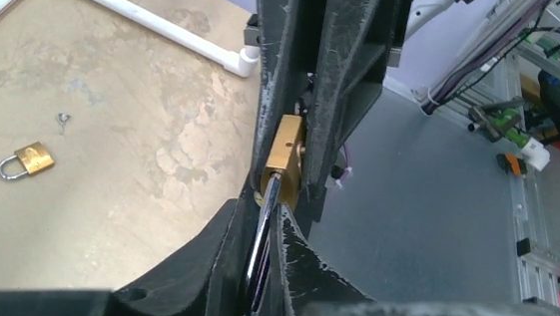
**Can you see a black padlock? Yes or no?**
No

**At which pixel can you see a small brass padlock, and how far away, in m? Write "n/a" for anything that's not in the picture.**
(28, 161), 0.522 m

**Depth of point (229, 37) from the viewer?**
Around 0.788 m

